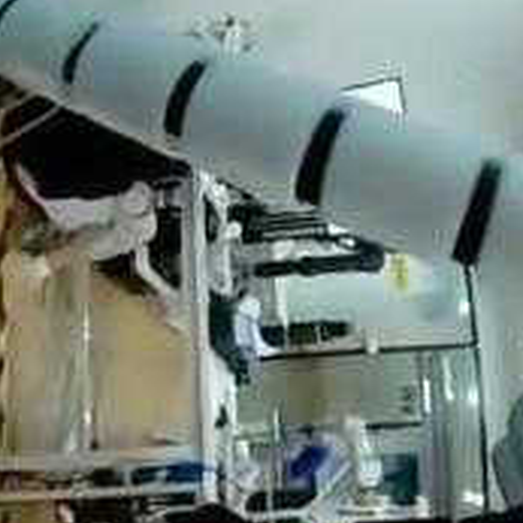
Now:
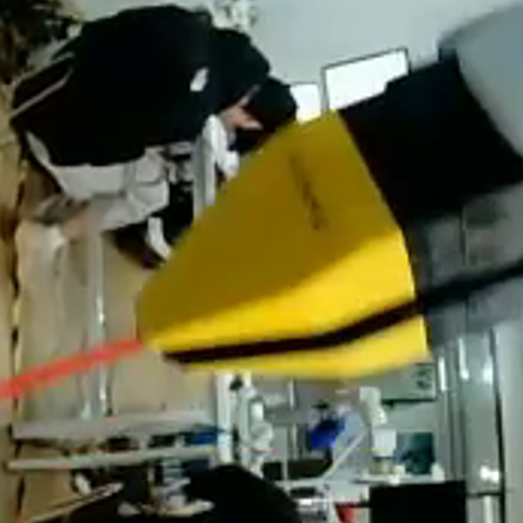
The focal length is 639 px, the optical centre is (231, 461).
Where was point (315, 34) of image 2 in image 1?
[309, 58]
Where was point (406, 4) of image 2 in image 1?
[401, 31]
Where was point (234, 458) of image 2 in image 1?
[218, 497]
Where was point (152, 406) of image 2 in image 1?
[137, 437]
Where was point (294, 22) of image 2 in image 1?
[287, 46]
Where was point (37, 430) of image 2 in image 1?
[22, 463]
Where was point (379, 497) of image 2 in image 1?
out of view
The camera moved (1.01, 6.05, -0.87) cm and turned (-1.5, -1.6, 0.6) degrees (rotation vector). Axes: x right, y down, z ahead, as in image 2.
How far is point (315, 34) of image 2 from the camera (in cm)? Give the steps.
In image 1: (309, 58)
Lens distortion: too large to triangulate
Estimated depth ≈ 287.8 cm
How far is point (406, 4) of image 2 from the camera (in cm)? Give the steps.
In image 1: (401, 31)
Lens distortion: too large to triangulate
Estimated depth ≈ 257.1 cm
